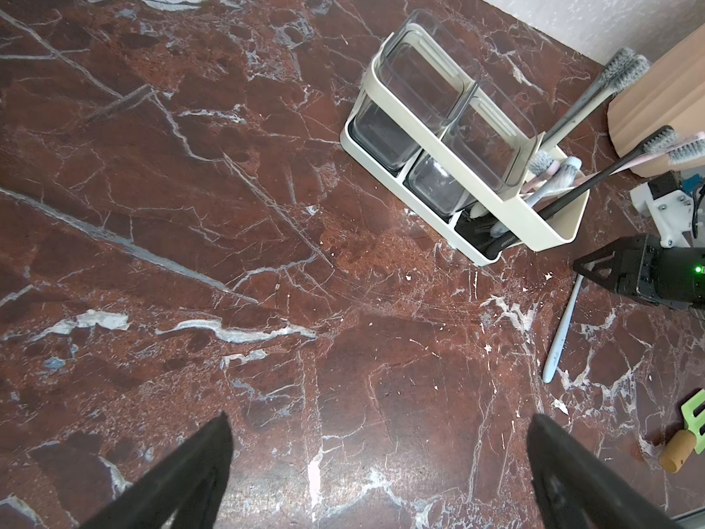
What's the horizontal offset of the toothbrush at <554, 353> from the tool tip in this view (cm)? A rough figure will do. Don't use digits. -> twenty-three centimetres to the right
In the approach direction, what's the distance between the fingertips and the toothbrush at <554, 353> (cm)? A rough figure will do. Don't use digits. -> twenty-three centimetres
